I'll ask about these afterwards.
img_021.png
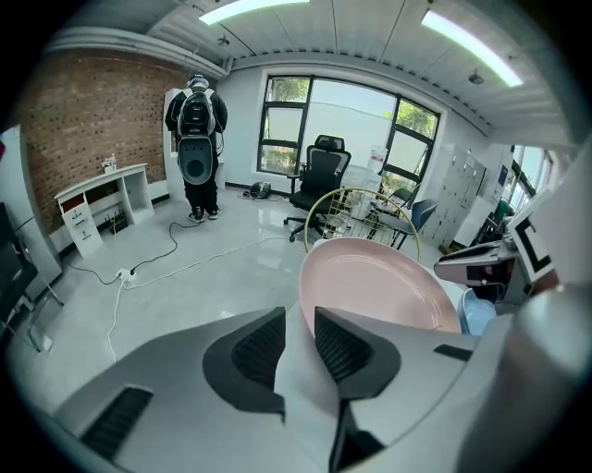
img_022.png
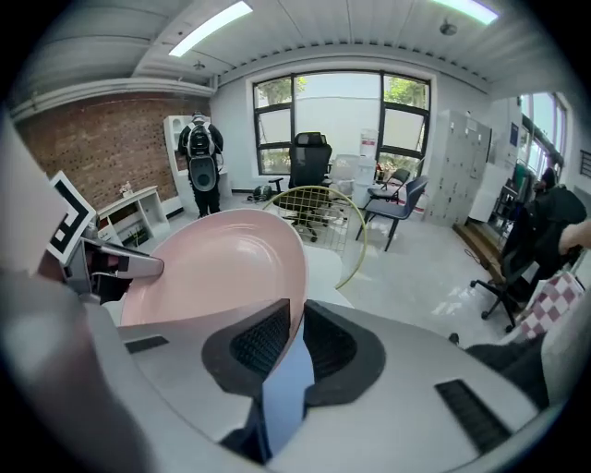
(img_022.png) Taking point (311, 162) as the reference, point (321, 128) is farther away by 0.80 metres.
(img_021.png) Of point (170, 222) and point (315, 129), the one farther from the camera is point (315, 129).
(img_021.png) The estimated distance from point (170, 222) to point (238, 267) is 1.28 metres.
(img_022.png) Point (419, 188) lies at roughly 0.91 metres from the camera.
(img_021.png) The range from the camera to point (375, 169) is 1.97 metres.
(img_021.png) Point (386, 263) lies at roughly 0.24 metres from the camera.
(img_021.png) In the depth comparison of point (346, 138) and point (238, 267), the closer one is point (238, 267).
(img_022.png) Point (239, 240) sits 0.18 metres from the camera.
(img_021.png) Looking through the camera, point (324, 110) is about 2.11 metres away.
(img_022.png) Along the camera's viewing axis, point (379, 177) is 2.32 metres out.
